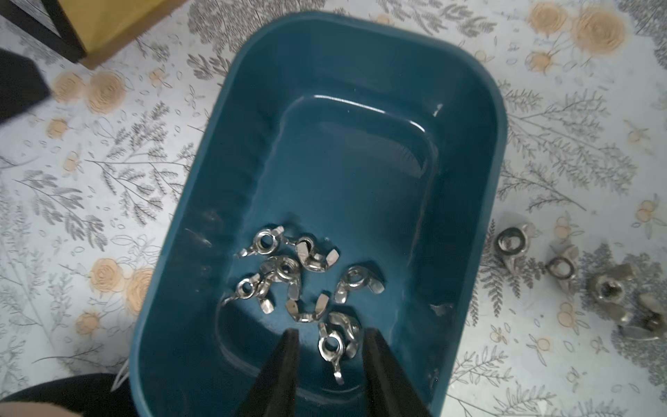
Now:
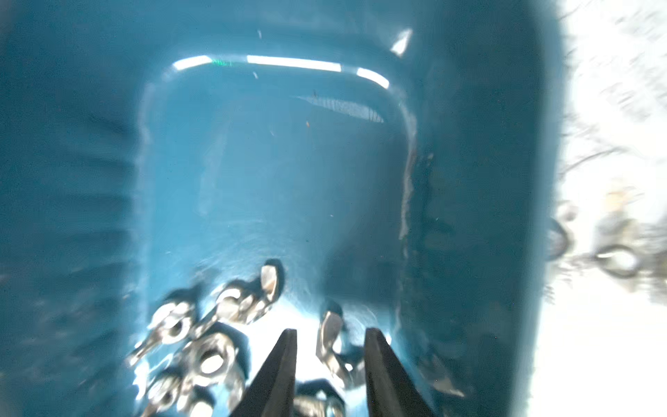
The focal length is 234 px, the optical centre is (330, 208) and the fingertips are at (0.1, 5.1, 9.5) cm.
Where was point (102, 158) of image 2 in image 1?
[260, 136]
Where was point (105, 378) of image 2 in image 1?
[214, 266]
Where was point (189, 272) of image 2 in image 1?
[281, 216]
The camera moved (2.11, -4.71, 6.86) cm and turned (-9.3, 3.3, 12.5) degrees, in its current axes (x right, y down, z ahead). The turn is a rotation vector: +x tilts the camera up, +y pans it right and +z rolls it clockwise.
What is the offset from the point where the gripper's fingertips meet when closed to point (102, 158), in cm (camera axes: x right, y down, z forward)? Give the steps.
Match in image 1: (260, 136)
Lens distortion: small
Without the rotation = (260, 136) rotated by (9.3, -3.3, -12.5) degrees = (221, 110)
Parallax in x = 221 - 102 = 119 px
Pixels from centre = 221 - 330 = -109 px
Depth = (focal length × move right - pixels from centre × move ahead) / parallax = (234 × 2.11 - (-109) × 6.86) / 119 = (493.74 - (-747.74)) / 119 = 1241.48 / 119 = 10.4 cm
Right of the camera = (x - centre x) × depth / focal length = (102 - 330) × 10.4 / 234 = -10.1 cm
Down from the camera = (y - centre y) × depth / focal length = (158 - 208) × 10.4 / 234 = -2.2 cm
From the fingertips = (right, down, depth) - fingertips = (-10.1, -2.2, 10.4) - (0.1, 5.1, 9.5) = (-10.2, -7.3, 0.9) cm
Is that point where the fingertips would close? no
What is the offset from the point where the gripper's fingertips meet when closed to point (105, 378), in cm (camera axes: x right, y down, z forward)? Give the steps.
Match in image 1: (214, 266)
Lens distortion: small
Without the rotation = (214, 266) rotated by (9.3, -3.3, -12.5) degrees = (213, 253)
Parallax in y = 253 - 378 = -125 px
Pixels from centre = 253 - 208 = 45 px
Depth = (focal length × move down - pixels from centre × move ahead) / parallax = (234 × (-4.71) - 45 × 6.86) / (-125) = (-1102.14 - 308.7) / (-125) = -1410.84 / (-125) = 11.3 cm
Right of the camera ≈ -10.9 cm
Down from the camera ≈ 7.7 cm
From the fingertips = (right, down, depth) - fingertips = (-10.9, 7.7, 11.3) - (0.1, 5.1, 9.5) = (-11.0, 2.6, 1.8) cm
Is that point where the fingertips would close? no
